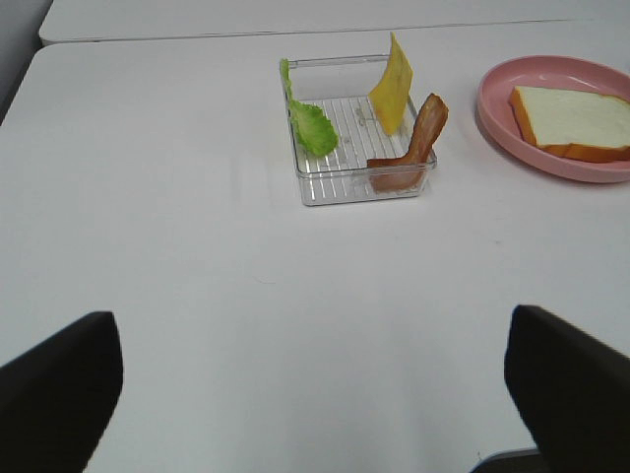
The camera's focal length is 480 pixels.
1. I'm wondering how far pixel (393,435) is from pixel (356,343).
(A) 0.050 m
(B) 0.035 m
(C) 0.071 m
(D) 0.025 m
(C) 0.071 m
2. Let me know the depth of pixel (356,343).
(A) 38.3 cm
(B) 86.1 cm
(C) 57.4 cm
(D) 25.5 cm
(A) 38.3 cm
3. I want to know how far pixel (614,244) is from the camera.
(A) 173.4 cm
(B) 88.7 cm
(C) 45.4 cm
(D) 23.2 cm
(C) 45.4 cm
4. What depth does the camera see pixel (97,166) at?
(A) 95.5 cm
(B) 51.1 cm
(B) 51.1 cm
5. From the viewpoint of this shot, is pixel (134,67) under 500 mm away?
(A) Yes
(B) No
(B) No
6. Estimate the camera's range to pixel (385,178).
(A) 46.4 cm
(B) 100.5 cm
(A) 46.4 cm
